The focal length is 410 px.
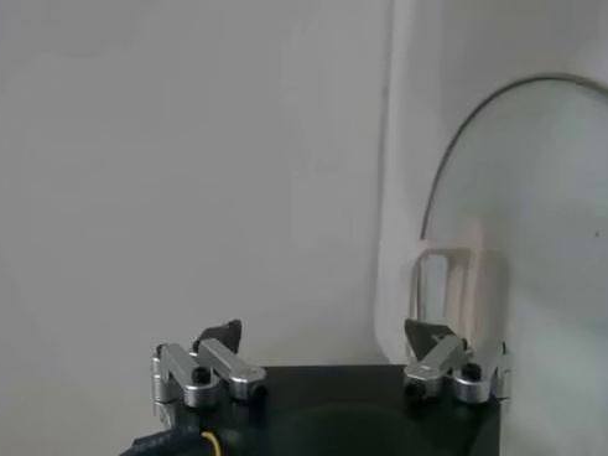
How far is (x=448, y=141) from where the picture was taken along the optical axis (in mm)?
356

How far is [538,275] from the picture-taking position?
0.235 meters

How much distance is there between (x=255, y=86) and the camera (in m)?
0.546

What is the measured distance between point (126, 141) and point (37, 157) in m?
0.120

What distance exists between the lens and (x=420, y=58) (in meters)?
0.433

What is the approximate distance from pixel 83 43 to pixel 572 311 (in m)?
0.594

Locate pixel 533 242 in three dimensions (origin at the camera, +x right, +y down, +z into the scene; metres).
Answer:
(0.136, 0.008, 0.240)

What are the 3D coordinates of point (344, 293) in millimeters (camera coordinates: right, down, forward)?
(61, 97, 606)

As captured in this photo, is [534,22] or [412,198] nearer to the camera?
[534,22]

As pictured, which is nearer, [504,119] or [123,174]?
[504,119]

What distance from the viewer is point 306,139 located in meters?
0.563

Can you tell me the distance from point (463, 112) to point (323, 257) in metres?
0.313

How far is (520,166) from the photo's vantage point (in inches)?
9.98

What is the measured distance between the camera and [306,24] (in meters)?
0.538

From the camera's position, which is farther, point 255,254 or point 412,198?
point 255,254

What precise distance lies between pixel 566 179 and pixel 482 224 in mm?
87

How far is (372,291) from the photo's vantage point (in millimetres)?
609

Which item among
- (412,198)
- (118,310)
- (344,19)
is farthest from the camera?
(118,310)

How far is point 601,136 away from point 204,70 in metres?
0.469

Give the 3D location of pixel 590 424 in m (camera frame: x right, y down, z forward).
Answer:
(0.137, 0.094, 0.193)

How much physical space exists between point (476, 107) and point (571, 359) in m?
0.190

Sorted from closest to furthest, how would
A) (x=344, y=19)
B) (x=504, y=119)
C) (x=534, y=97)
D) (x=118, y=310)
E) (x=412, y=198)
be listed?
(x=534, y=97), (x=504, y=119), (x=412, y=198), (x=344, y=19), (x=118, y=310)

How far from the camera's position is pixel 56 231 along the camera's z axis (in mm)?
557
